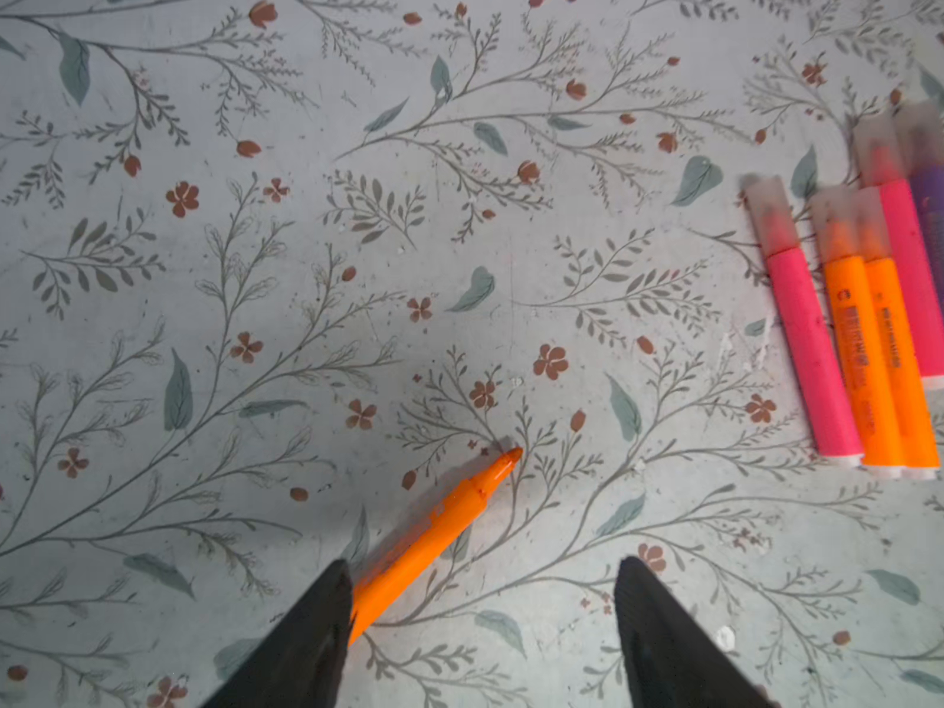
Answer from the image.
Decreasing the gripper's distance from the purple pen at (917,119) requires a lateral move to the right.
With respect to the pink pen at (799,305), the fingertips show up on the left side of the frame.
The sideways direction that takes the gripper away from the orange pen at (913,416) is left.
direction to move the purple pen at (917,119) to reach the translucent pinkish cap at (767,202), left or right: left
